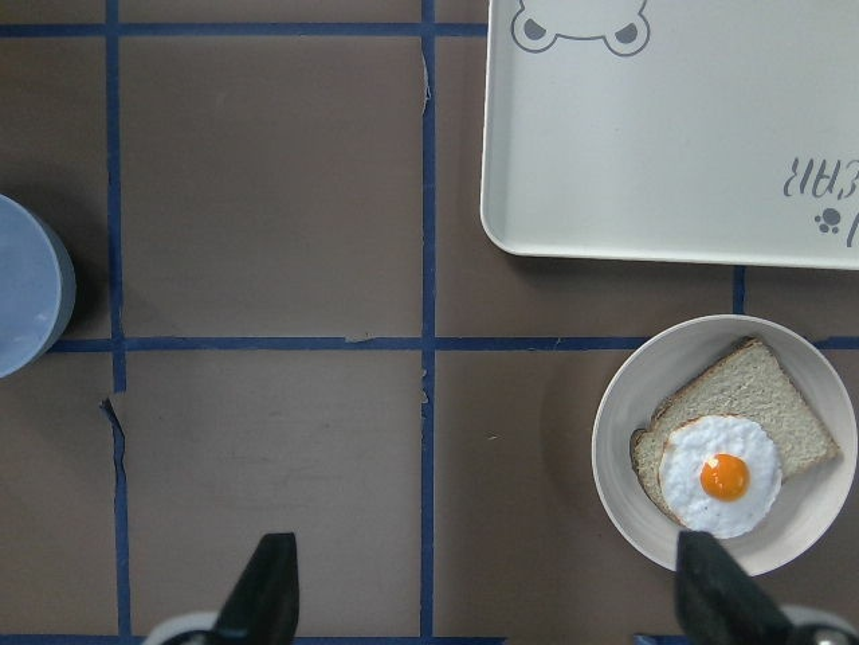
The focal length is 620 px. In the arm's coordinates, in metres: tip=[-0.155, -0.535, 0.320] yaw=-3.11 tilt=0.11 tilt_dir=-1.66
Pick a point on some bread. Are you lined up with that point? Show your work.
Bread: pixel (746, 383)
Going straight down, the gripper lands at: (448, 396)
Offset right in the picture ≈ 0.222 m
Offset up in the picture ≈ 0.007 m
Picture right, in the arm's axes = (cos(yaw), sin(yaw)) = (cos(-3.11), sin(-3.11)) = (-1.000, -0.032)
Picture up, in the arm's axes = (-sin(yaw), cos(yaw)) = (0.032, -1.000)
Move = offset right × picture right + offset up × picture up = 0.222 × (-1.000, -0.032) + 0.007 × (0.032, -1.000) = (-0.222, -0.014) m
New position = tip + move = (-0.155, -0.535) + (-0.222, -0.014) = (-0.377, -0.549) m
Distance to move = √((-0.222)² + (-0.014)²) = 0.222 m
Lined up (within 0.02 m)? 0.222 ≥ 0.02, so no
